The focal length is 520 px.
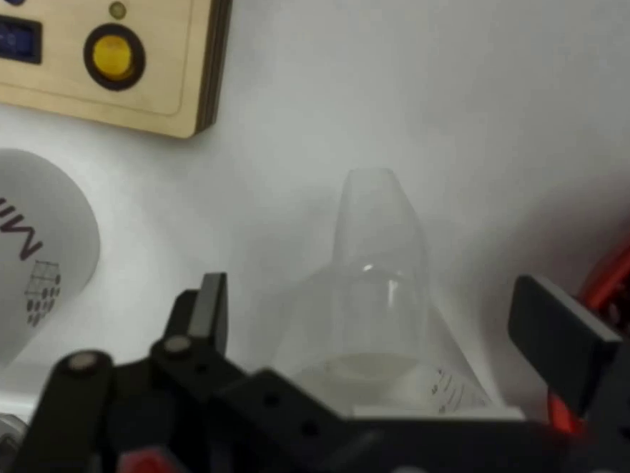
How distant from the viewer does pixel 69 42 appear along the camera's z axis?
194 millimetres

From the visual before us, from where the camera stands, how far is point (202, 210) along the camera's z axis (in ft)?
0.827

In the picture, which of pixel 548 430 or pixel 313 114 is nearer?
pixel 548 430

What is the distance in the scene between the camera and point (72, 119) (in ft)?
0.782

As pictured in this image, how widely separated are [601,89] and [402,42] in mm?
82

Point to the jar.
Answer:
[379,325]

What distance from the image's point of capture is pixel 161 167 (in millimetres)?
245

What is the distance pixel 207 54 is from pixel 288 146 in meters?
0.057

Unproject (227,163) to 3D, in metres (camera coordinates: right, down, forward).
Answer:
(-0.041, -0.034, 0.243)

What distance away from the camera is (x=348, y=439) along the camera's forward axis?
0.280 feet

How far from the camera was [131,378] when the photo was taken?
0.110 m

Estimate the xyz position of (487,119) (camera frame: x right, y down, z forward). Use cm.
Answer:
(7.3, -5.0, 23.0)

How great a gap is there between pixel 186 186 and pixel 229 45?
0.223ft

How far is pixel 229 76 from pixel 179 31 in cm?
4.0

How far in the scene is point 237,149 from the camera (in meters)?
0.240

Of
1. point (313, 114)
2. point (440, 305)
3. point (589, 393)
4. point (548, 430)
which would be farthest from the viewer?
point (440, 305)

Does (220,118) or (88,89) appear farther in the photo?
(220,118)

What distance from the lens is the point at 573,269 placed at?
0.252 metres
